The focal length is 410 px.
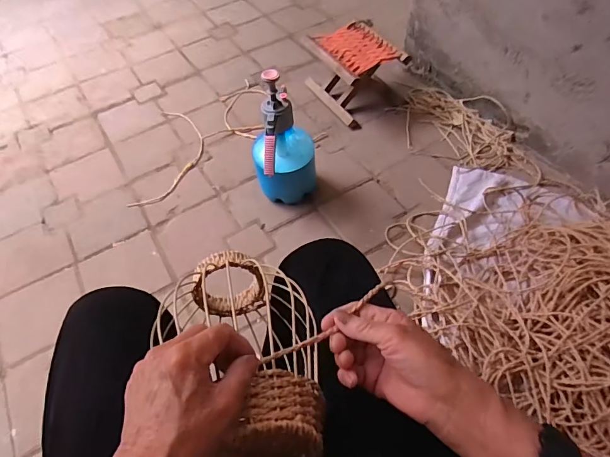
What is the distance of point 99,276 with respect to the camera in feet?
3.376

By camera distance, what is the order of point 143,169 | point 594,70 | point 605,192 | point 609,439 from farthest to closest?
1. point 143,169
2. point 605,192
3. point 594,70
4. point 609,439

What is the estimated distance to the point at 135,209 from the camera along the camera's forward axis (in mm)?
1162

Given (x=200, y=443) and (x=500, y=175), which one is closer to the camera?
(x=200, y=443)

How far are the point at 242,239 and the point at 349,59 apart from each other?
0.659 metres

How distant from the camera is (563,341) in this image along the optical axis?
797mm

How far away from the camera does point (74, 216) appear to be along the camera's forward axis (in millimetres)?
1169

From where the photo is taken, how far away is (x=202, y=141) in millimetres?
1341

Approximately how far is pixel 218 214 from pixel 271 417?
861 mm

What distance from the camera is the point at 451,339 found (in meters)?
0.857

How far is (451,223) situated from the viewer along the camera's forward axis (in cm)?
108.4

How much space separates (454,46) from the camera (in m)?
1.300

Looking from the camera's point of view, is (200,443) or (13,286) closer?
(200,443)

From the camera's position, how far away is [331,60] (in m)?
1.260

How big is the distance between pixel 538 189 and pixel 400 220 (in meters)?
0.407

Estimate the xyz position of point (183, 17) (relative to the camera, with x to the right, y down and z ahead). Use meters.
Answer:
(-0.549, -0.951, 1.850)

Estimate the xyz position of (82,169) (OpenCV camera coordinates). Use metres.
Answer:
(-0.692, -0.183, 1.277)

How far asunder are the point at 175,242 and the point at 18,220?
1.588ft

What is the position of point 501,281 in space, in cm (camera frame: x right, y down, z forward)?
(46.3, 12.4, 96.9)

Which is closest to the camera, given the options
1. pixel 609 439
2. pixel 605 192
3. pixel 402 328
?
pixel 402 328

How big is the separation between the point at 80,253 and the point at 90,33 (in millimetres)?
1234

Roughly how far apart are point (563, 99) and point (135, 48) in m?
1.585

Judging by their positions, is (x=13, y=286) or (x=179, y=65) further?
(x=179, y=65)
